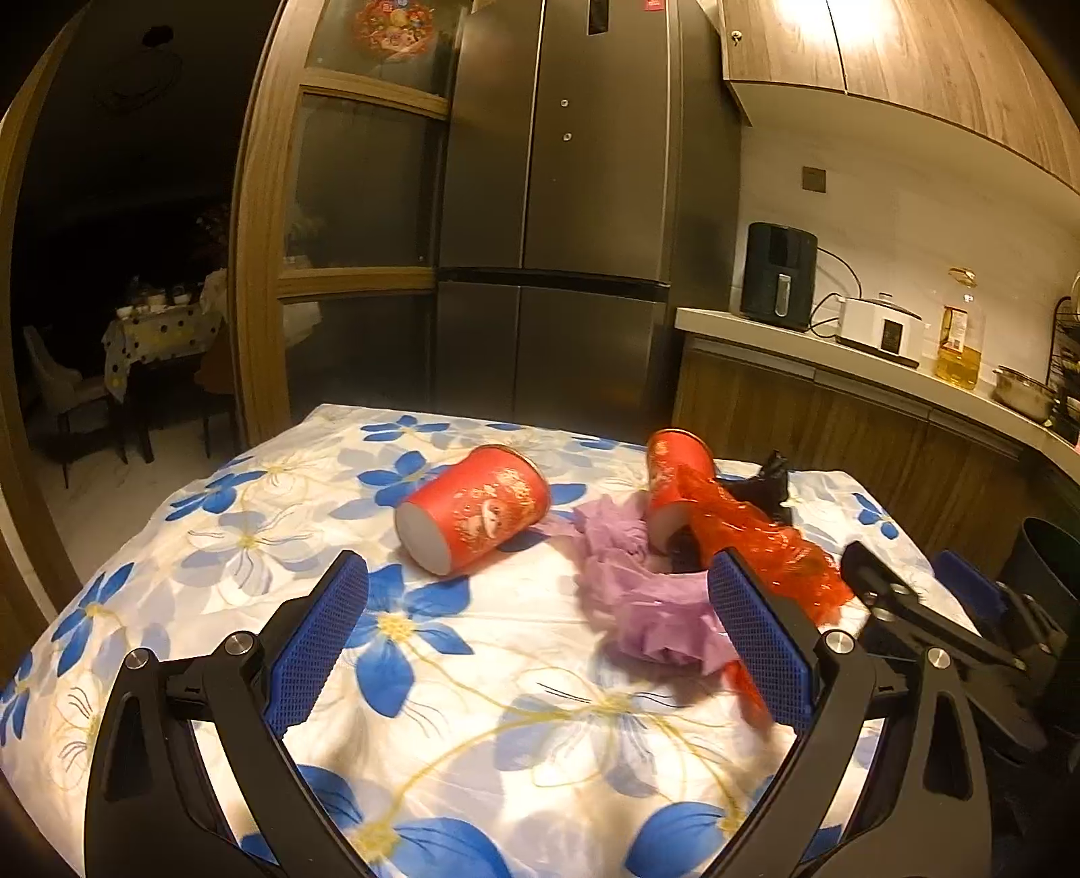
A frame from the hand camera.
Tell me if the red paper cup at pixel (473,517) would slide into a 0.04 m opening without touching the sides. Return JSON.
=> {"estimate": false}
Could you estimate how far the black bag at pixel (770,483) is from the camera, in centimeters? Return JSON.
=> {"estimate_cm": 23.5}
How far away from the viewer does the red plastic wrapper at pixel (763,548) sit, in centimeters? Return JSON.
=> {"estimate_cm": 19.1}
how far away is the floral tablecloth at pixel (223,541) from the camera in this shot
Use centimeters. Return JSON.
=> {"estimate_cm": 22.7}
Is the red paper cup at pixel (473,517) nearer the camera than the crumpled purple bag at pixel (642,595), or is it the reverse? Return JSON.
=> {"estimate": "crumpled purple bag"}
